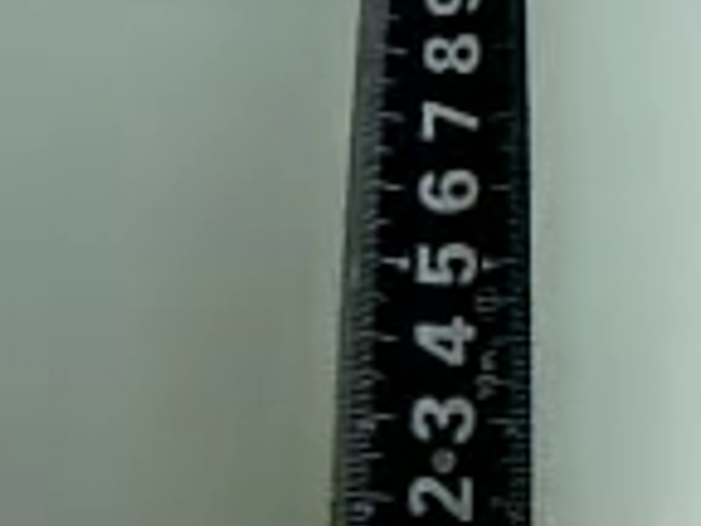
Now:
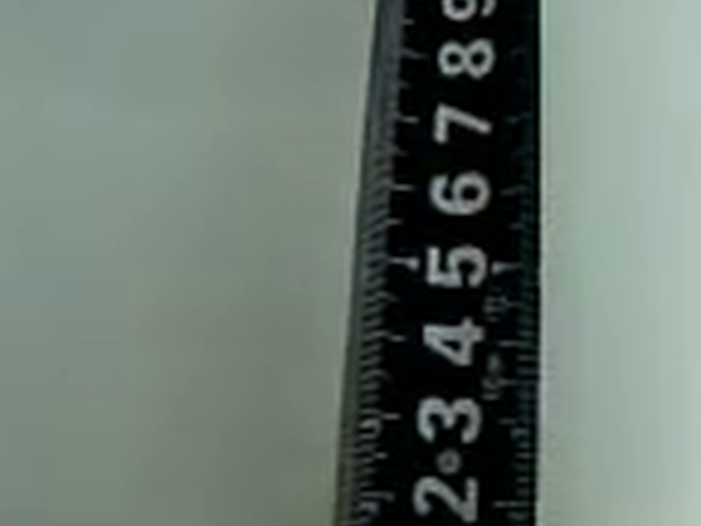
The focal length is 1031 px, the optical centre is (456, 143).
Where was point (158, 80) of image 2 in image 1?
out of view
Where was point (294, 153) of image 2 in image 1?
[291, 60]
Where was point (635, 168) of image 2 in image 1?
[620, 67]
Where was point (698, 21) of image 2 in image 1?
out of view
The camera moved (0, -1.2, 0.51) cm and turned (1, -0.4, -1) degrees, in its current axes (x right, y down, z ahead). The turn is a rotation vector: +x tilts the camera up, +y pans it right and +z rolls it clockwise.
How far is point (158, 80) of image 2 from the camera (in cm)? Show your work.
In image 1: out of view, so can't triangulate
Depth by eye ~ 15.8 cm
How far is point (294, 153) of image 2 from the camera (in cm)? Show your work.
In image 1: (291, 60)
Lens distortion: small
With the camera's turn undone = (291, 60) rotated by (-1, 0.4, 1) degrees = (300, 75)
Shift in y = 75 - 153 = -78 px
Pixels from centre = 75 - 143 = -68 px
Depth = (focal length * move down - pixels from centre * move ahead) / shift = (1031 * (-1.2) - (-68) * 0.51) / (-78) = (-1237.2 - (-34.68)) / (-78) = -1202.52 / (-78) = 15.4 cm
